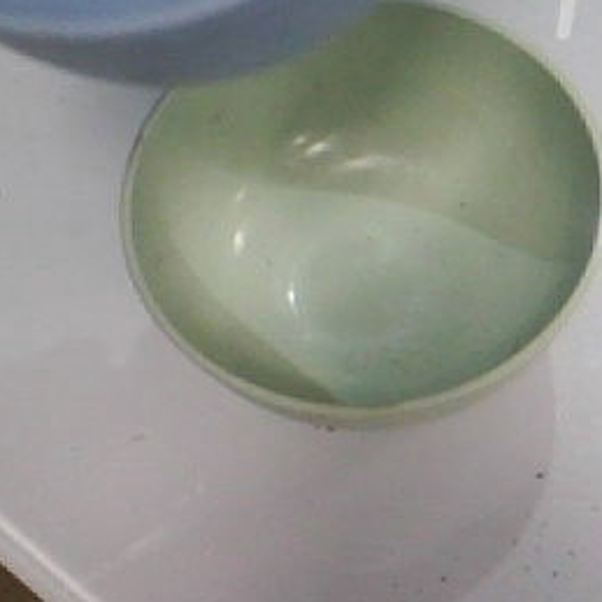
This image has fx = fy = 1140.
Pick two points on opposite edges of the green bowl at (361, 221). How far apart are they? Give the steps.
Actual span ~ 12.7 cm
Edges: (154, 313), (588, 135)
Span in pixels = sqrt((588 - 154)**2 + (313 - 135)**2) = 469 px
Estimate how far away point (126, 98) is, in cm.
40.1
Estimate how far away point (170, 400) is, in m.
0.35
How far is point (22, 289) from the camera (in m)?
0.37
